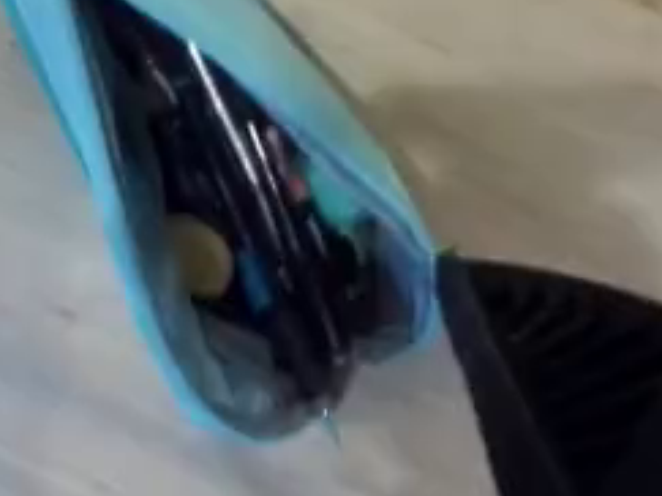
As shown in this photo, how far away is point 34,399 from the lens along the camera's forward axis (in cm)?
43.2

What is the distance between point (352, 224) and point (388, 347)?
0.165 feet

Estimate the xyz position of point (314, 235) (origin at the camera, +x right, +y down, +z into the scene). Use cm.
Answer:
(-0.7, -0.5, 39.1)

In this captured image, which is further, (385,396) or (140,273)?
(385,396)

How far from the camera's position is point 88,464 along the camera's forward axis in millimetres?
436

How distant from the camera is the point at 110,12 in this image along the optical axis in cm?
35.1

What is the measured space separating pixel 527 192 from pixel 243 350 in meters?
0.134

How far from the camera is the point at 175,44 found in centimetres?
37.5

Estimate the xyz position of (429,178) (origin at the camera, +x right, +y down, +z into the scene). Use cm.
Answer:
(3.9, -2.9, 41.9)

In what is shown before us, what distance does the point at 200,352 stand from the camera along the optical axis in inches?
13.92

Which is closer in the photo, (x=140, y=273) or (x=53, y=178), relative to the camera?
(x=140, y=273)

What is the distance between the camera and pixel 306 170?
39.0 cm

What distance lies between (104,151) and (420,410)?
0.600ft

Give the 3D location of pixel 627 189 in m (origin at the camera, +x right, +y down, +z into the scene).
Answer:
(0.118, -0.024, 0.419)

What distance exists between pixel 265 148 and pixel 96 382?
0.438 ft

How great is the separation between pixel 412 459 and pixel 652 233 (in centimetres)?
13.5

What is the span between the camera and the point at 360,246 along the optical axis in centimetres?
39.9

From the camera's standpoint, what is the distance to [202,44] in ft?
1.032

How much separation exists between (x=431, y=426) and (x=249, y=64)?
19.0cm

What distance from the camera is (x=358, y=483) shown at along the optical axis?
0.436 metres
